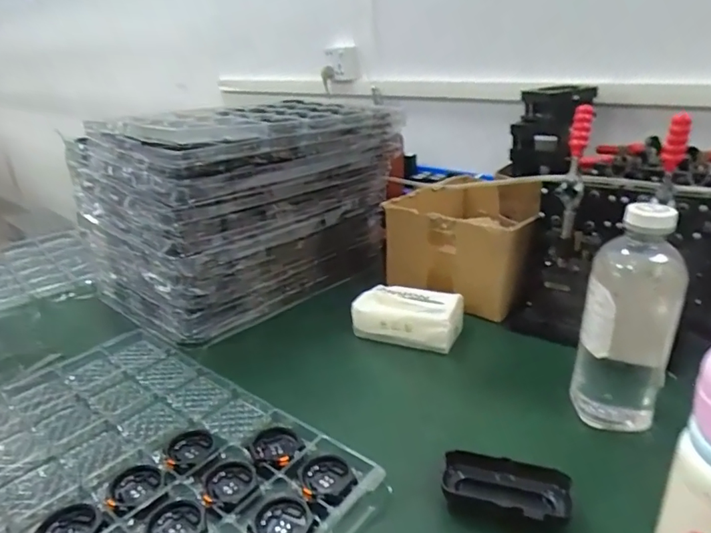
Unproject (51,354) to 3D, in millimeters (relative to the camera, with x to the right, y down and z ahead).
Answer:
(-421, 122, 682)

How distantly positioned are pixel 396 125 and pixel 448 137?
0.486 meters

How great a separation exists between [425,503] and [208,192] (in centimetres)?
45.3

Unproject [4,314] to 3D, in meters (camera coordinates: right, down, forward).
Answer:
(-0.579, 0.080, 0.813)

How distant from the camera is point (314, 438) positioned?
0.501 metres

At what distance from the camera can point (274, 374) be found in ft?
2.269

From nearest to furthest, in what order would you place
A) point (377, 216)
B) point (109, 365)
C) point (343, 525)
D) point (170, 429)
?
point (343, 525)
point (170, 429)
point (109, 365)
point (377, 216)

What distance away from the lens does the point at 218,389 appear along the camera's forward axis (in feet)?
1.941

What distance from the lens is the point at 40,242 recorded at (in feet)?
3.539

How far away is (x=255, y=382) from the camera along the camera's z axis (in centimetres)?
68.3

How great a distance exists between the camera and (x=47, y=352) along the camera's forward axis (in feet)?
2.283

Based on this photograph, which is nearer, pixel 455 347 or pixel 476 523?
pixel 476 523

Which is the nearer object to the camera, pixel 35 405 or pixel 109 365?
pixel 35 405

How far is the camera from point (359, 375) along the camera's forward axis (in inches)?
26.96

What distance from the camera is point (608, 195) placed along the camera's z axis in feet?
2.121

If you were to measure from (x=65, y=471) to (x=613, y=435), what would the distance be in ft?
1.833

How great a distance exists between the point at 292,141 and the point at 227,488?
47.3 centimetres

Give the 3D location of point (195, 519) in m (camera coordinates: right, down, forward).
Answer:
(-0.140, 0.222, 0.431)

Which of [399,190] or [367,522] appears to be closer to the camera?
[367,522]

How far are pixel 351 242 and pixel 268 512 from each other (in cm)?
53.8

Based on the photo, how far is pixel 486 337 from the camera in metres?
0.697

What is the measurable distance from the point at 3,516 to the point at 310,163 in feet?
1.823

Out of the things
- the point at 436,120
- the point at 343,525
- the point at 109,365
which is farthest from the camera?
the point at 436,120
